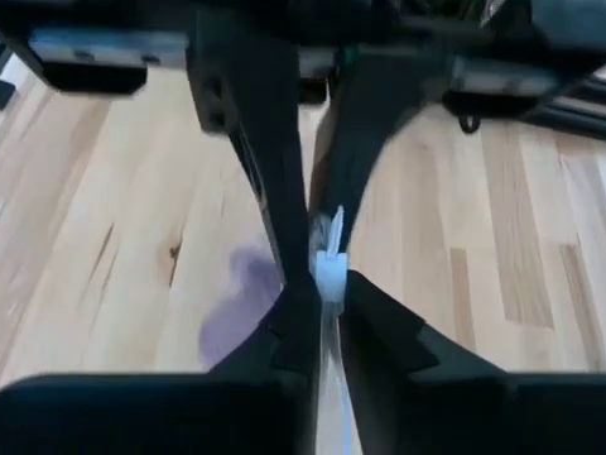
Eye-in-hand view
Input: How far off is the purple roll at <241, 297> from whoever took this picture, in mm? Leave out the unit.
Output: 302
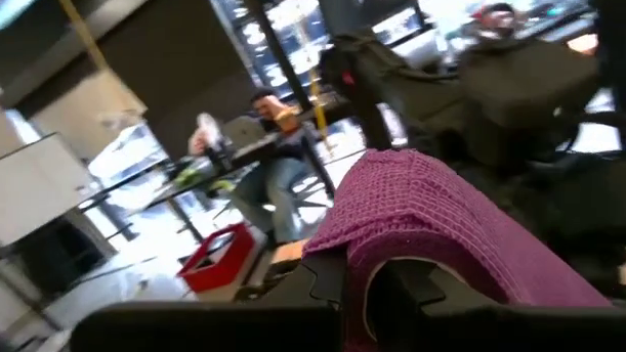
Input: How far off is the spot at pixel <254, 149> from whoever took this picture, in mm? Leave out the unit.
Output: 2102
